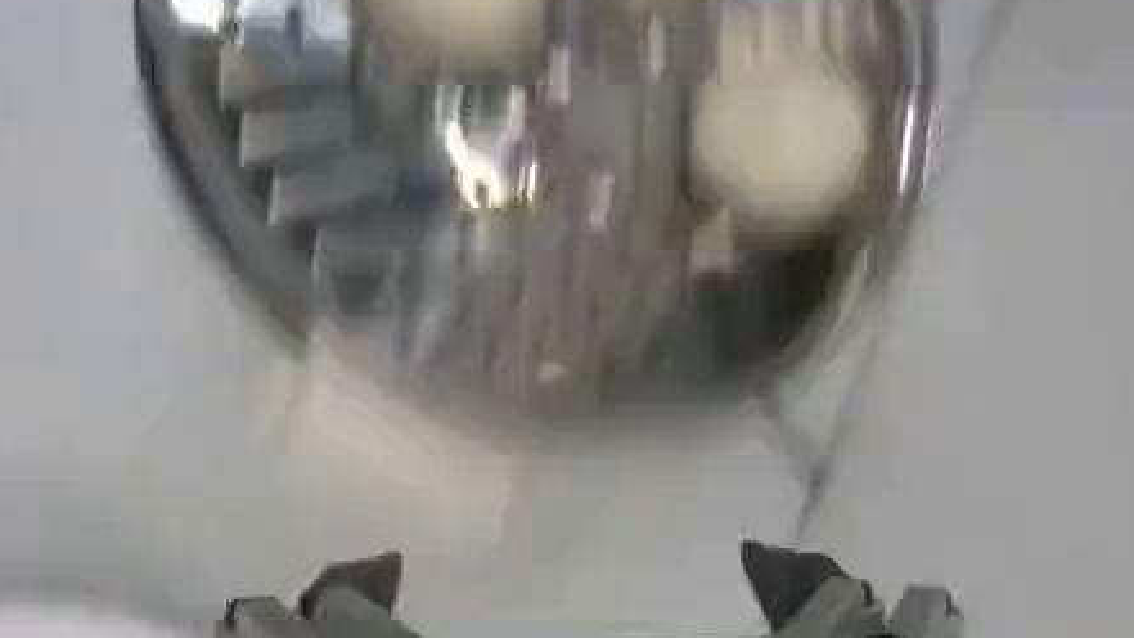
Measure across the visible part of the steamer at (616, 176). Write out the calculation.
Physical size ≈ 27.9 cm
Endpoints: (181, 176), (927, 176)
Apparent size = 927 − 181 = 746 px
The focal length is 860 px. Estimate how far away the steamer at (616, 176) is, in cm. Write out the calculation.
Distance = focal length × physical size / apparent size = 860 × 27.9 / 746 = 32.2 cm
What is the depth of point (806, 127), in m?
0.337
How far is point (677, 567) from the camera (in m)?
0.547
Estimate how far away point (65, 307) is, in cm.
41.0
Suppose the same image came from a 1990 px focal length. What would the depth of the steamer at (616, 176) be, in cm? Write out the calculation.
Distance = focal length × physical size / apparent size = 1990 × 27.9 / 746 = 74.4 cm
